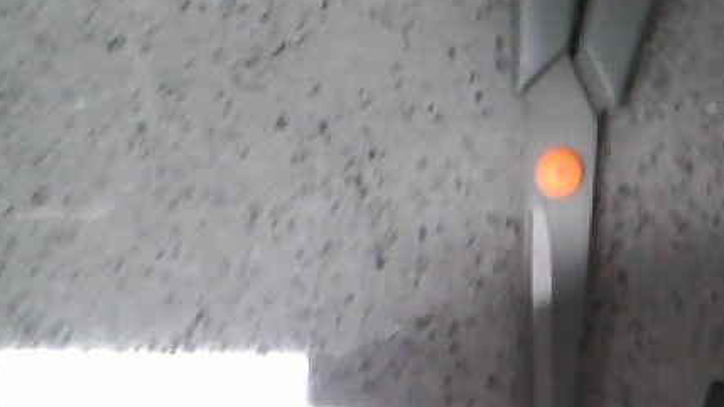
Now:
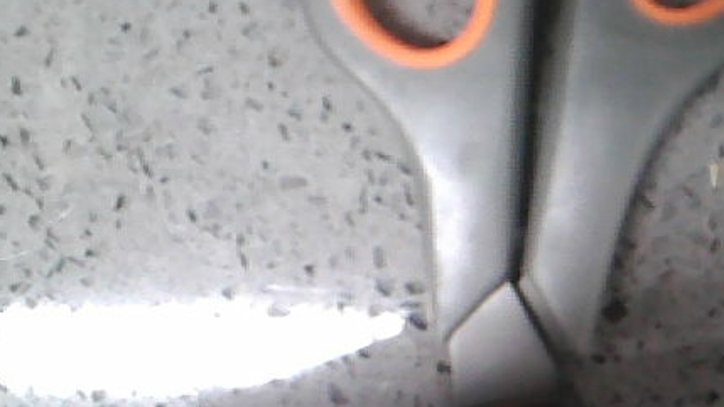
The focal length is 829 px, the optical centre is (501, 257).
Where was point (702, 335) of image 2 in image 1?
[718, 98]
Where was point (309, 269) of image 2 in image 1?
[448, 53]
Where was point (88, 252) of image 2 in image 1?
[298, 41]
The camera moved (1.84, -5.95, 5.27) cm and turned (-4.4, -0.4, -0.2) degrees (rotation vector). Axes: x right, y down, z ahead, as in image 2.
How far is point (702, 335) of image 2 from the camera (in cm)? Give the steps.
Match in image 1: (718, 98)
Lens distortion: small
Corrected for the turn = (718, 98) rotated by (4.4, 0.4, 0.2) degrees = (729, 31)
Parallax in y = 31 − 335 = -304 px
Pixels from centre = 31 − 257 = -226 px
Depth = (focal length × move down − pixels from centre × move ahead) / parallax = (829 × (-5.95) − (-226) × 5.27) / (-304) = (-4932.55 − (-1191.02)) / (-304) = -3741.53 / (-304) = 12.3 cm
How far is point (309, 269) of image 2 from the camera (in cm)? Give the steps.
Match in image 1: (448, 53)
Lens distortion: small
Corrected for the turn = (448, 53) rotated by (4.4, 0.4, 0.2) degrees = (454, -16)
Parallax in y = -16 − 269 = -285 px
Pixels from centre = -16 − 257 = -273 px
Depth = (focal length × move down − pixels from centre × move ahead) / parallax = (829 × (-5.95) − (-273) × 5.27) / (-285) = (-4932.55 − (-1438.71)) / (-285) = -3493.84 / (-285) = 12.3 cm
